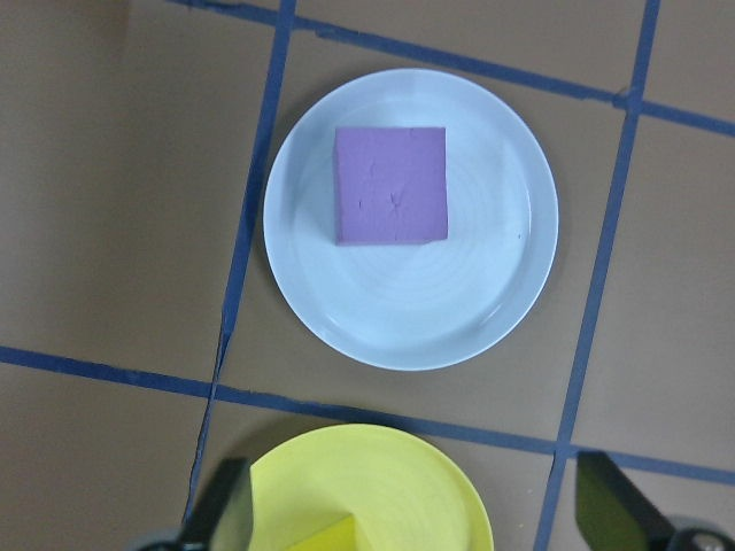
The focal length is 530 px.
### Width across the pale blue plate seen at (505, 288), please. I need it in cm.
19.2 centimeters

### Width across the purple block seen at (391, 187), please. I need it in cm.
6.0 centimeters

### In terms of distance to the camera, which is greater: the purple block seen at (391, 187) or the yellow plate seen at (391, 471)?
The yellow plate

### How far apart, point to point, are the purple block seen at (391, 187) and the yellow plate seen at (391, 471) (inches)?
7.5 inches

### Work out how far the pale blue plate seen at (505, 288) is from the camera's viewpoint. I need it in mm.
358 millimeters

